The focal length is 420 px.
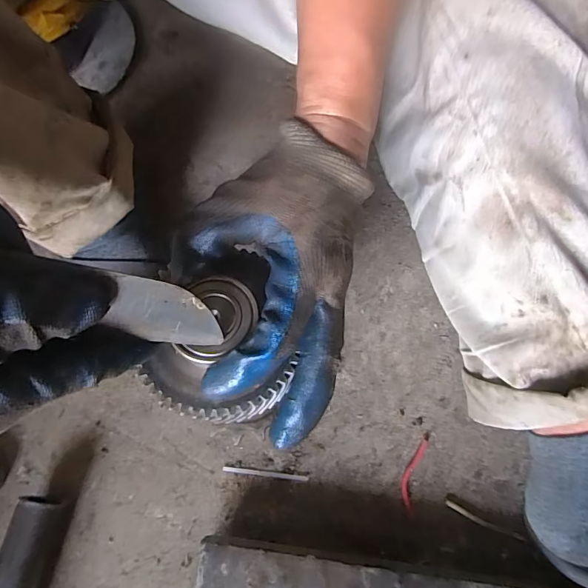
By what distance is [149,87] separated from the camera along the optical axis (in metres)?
0.50

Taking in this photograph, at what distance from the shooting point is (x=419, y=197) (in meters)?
0.31

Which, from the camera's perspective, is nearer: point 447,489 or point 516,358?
point 516,358

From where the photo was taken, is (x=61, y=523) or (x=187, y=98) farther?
(x=187, y=98)

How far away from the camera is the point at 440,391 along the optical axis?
0.37 m

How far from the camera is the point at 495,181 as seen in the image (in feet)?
0.83

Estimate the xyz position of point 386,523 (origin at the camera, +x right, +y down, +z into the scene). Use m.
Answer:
(0.072, 0.178, 0.327)

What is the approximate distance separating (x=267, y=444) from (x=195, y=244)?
20.3cm

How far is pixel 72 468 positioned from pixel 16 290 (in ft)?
0.85

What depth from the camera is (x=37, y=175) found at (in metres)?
0.24

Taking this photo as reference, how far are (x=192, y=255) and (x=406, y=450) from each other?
0.807 ft

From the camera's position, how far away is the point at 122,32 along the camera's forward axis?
1.683 feet

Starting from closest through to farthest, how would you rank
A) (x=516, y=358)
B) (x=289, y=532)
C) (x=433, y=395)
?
(x=516, y=358), (x=289, y=532), (x=433, y=395)

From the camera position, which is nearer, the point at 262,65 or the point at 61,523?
the point at 61,523

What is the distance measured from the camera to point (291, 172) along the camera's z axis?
8.87 inches

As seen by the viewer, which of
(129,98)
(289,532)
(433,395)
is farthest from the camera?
(129,98)

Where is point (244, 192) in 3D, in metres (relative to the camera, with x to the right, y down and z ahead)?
(-0.026, -0.054, 0.225)

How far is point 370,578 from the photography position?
29.0cm

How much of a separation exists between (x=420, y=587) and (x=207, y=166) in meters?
0.42

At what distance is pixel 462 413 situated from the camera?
361 mm

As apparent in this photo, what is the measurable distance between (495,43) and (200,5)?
7.97 inches

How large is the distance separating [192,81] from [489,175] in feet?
1.27

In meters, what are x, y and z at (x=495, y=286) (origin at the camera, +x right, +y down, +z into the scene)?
(0.133, -0.005, 0.279)
